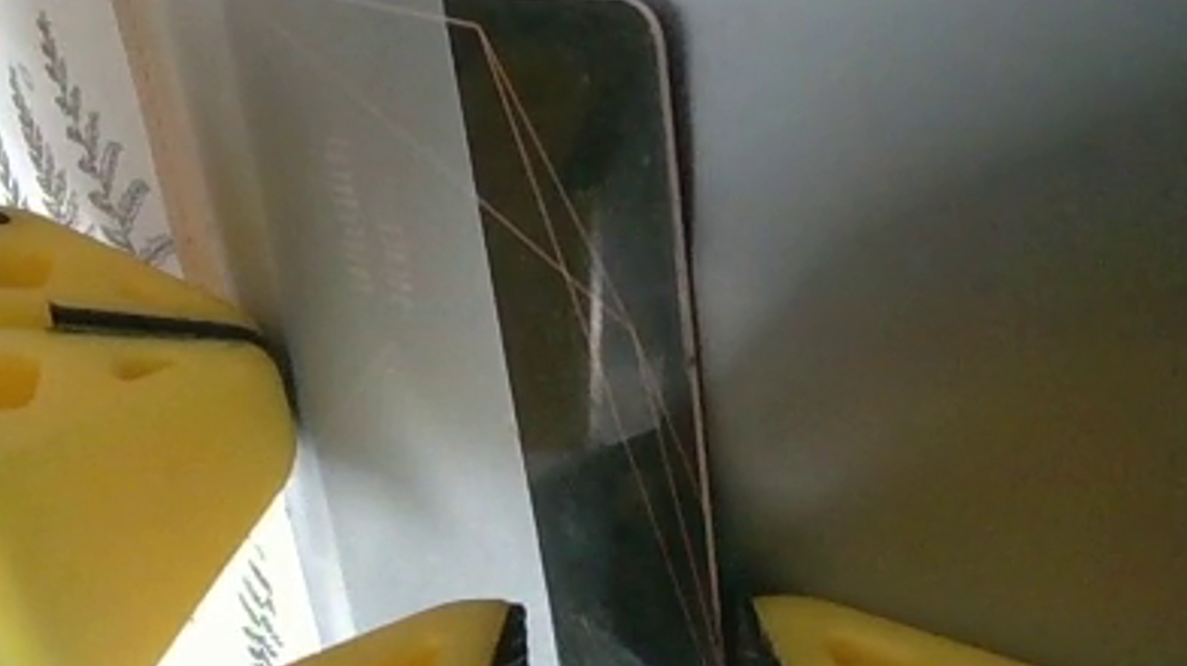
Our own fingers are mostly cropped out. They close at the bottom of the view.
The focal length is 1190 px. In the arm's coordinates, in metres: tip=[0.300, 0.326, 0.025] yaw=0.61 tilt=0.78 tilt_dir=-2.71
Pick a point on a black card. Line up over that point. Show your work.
Black card: at (595, 382)
Spot straight below the gripper: (649, 639)
Gap right in the image: about -0.005 m
Gap up in the image: about 0.021 m
Image right, in the arm's axes = (cos(yaw), sin(yaw)) = (cos(0.61), sin(0.61)) = (0.820, 0.573)
Image up, in the arm's axes = (-sin(yaw), cos(yaw)) = (-0.573, 0.820)
Move = gap right * image right + gap up * image up = -0.005 * (0.820, 0.573) + 0.021 * (-0.573, 0.820) = (-0.016, 0.014) m
New position = tip + move = (0.300, 0.326) + (-0.016, 0.014) = (0.284, 0.340) m
Length of the move = sqrt((-0.016)^2 + 0.014^2) = 0.021 m
Lined up to begin with (within 0.02 m)? 0.021 >= 0.02, so no
